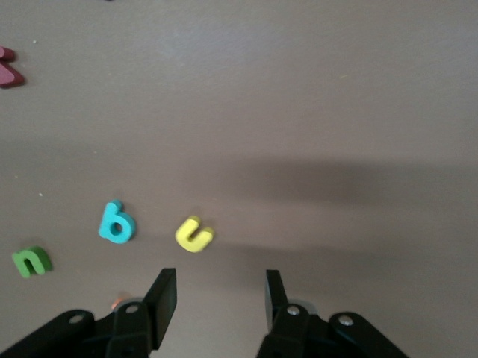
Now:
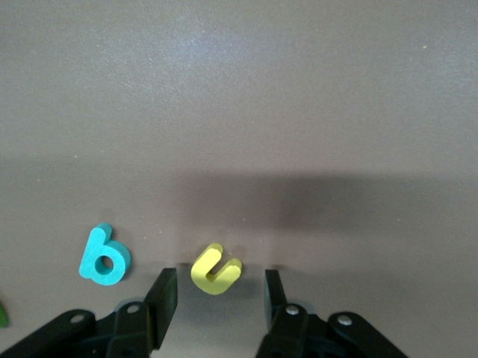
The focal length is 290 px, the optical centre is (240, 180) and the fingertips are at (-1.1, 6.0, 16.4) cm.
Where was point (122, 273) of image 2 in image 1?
[129, 235]
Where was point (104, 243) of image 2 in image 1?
[115, 214]
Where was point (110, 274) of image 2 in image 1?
[120, 236]
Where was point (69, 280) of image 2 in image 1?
[92, 238]
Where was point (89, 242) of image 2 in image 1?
[105, 212]
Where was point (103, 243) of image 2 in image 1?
[115, 213]
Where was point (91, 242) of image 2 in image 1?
[106, 213]
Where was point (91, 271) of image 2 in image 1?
[107, 232]
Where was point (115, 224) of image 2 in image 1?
[124, 200]
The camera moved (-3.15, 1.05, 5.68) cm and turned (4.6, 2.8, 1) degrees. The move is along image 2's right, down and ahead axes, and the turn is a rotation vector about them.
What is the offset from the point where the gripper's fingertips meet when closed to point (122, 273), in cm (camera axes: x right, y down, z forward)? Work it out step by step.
In image 1: (129, 235)
Lens distortion: small
With the camera's turn undone = (129, 235) rotated by (-4.6, -2.8, -1) degrees = (111, 263)
Disparity in x = 111 − 122 = -11 px
Pixels from centre = 111 − 240 = -129 px
Depth = (focal length × move right − pixels from centre × move ahead) / disparity = (290 × (-3.15) − (-129) × 5.68) / (-11) = (-913.5 − (-732.72)) / (-11) = -180.78 / (-11) = 16.4 cm
Right of the camera = (x − centre x) × depth / focal length = (122 − 240) × 16.4 / 290 = -6.7 cm
Down from the camera = (y − centre y) × depth / focal length = (273 − 180) × 16.4 / 290 = 5.3 cm
Offset = (right, down, depth) − fingertips = (-6.7, 5.3, 16.4) − (-1.1, 6.0, 16.4) = (-5.6, -0.7, 0.0) cm
Would the fingertips close on that exact spot? no
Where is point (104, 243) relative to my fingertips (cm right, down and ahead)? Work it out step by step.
In image 1: (115, 214)
Lens distortion: small
With the camera's turn undone = (115, 214) rotated by (-4.6, -2.8, -1) degrees = (97, 241)
Disparity in x = 97 − 104 = -7 px, too small to triangulate
Depth by eye ≈ 15.6 cm
Right of the camera = (x − centre x) × depth / focal length = (104 − 240) × 15.6 / 290 = -7.3 cm
Down from the camera = (y − centre y) × depth / focal length = (243 − 180) × 15.6 / 290 = 3.4 cm
Offset = (right, down, depth) − fingertips = (-7.3, 3.4, 15.6) − (-1.1, 6.0, 16.4) = (-6.2, -2.6, -0.8) cm
Would the fingertips close on that exact spot? no
